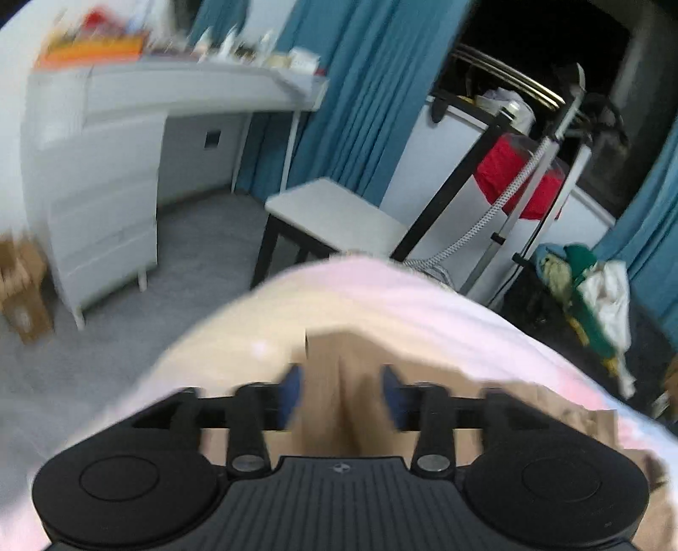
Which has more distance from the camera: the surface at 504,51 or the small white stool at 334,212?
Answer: The surface at 504,51.
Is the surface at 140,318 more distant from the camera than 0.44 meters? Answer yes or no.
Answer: Yes.
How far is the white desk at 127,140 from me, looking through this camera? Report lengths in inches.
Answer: 26.6 inches.
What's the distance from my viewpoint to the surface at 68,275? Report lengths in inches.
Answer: 28.0 inches.
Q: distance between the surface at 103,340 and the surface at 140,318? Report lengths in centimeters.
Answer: 16.9 centimeters.
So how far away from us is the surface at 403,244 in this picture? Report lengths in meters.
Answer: 0.842 meters.
